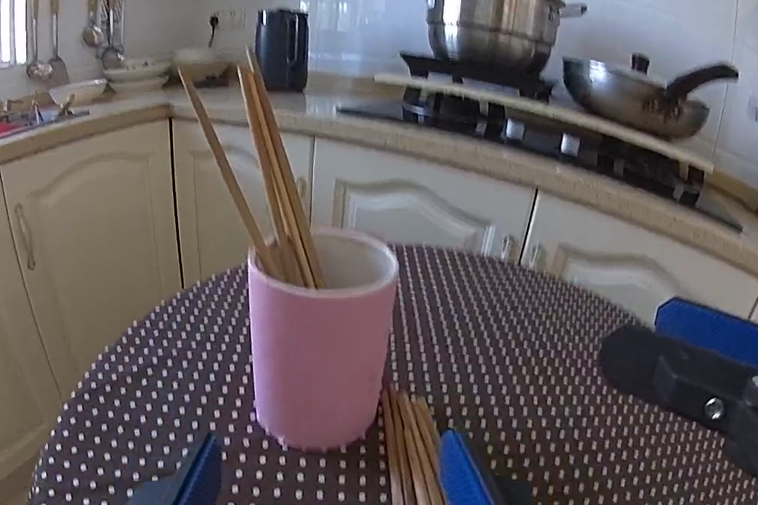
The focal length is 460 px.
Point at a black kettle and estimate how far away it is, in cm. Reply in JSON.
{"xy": [280, 34], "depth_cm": 96.4}
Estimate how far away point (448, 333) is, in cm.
37.8
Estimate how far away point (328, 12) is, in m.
1.179
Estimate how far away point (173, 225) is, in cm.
107.1
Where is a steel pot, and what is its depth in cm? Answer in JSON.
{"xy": [494, 7], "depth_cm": 66.0}
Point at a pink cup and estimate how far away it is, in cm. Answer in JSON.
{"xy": [318, 343], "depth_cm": 22.9}
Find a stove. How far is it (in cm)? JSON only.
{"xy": [489, 122], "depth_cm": 80.3}
